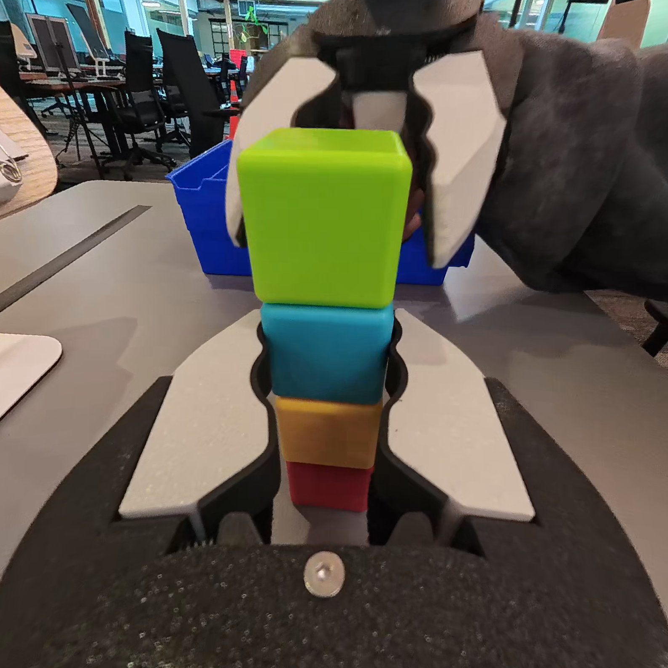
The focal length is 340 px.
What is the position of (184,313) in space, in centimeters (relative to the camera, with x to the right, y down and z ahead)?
(-13.9, -1.8, 31.3)

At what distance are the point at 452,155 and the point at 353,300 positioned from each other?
0.054 metres

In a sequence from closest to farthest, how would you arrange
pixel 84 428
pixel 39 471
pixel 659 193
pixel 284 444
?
pixel 284 444
pixel 39 471
pixel 84 428
pixel 659 193

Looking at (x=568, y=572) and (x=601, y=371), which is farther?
(x=601, y=371)

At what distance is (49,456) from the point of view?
195 millimetres

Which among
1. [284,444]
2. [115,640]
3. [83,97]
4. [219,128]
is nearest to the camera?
[115,640]

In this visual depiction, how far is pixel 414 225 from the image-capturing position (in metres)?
0.222

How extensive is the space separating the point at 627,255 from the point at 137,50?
376.8 centimetres

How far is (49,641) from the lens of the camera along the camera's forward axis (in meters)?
0.045

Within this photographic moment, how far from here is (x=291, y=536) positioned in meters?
0.168

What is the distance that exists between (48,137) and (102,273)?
17.821 ft

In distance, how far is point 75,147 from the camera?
153.41 inches

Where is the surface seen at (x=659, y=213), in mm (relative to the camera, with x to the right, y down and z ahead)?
(252, -93, 268)

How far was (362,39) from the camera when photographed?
141 millimetres

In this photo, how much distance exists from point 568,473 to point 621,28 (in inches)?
109.83

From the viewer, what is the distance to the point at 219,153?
0.430m

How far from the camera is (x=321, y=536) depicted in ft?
0.551

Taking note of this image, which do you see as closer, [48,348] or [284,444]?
[284,444]

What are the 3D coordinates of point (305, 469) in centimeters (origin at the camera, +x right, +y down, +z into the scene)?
(-1.3, 6.2, 15.4)

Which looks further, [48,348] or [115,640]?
[48,348]

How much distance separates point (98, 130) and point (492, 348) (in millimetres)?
5517

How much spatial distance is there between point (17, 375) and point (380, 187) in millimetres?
291

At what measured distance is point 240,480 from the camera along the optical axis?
0.065 metres
